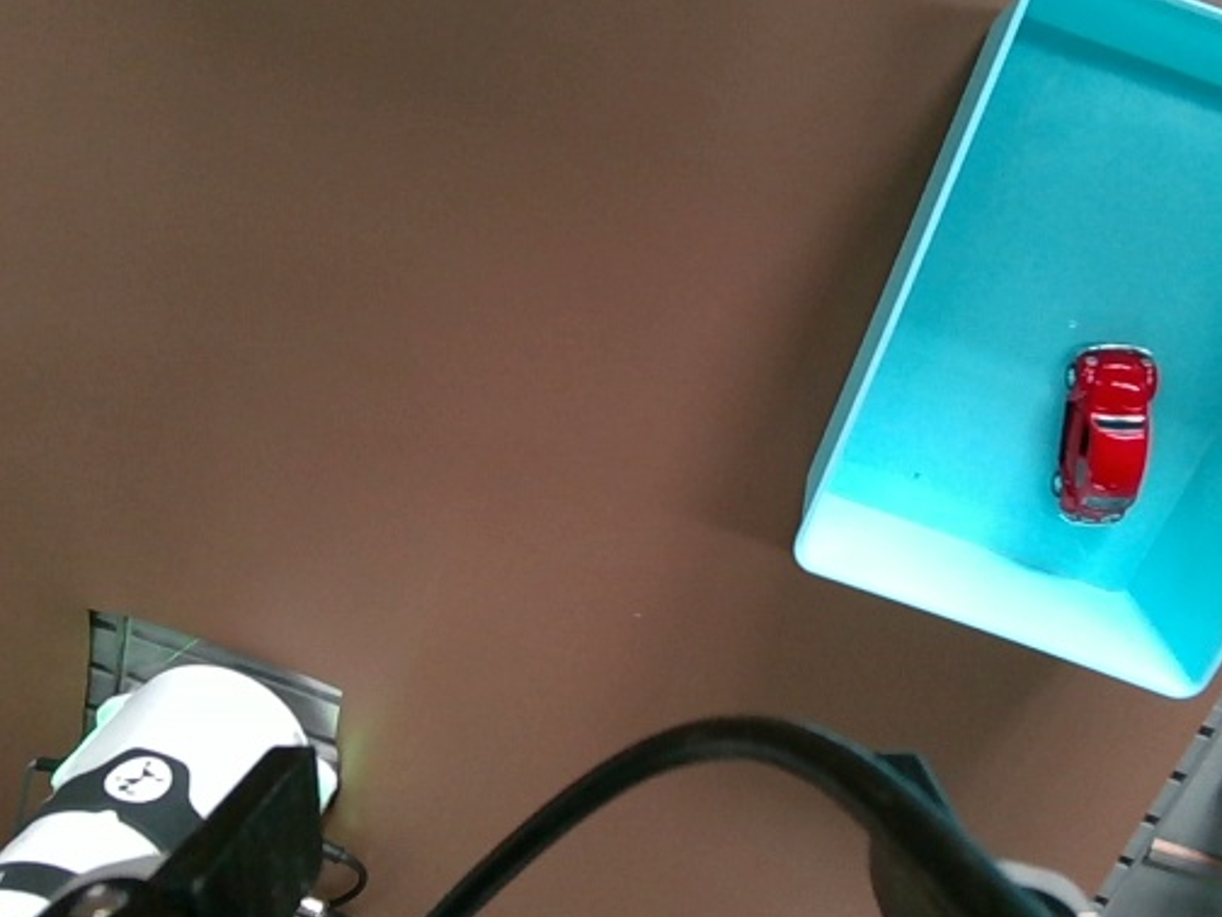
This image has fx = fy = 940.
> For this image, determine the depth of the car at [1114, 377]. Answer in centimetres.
52.1 cm
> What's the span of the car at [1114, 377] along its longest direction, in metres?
0.102 m
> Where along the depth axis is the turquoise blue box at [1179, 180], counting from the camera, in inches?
19.8 in
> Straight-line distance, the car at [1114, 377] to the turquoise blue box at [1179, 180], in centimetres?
11.0 cm
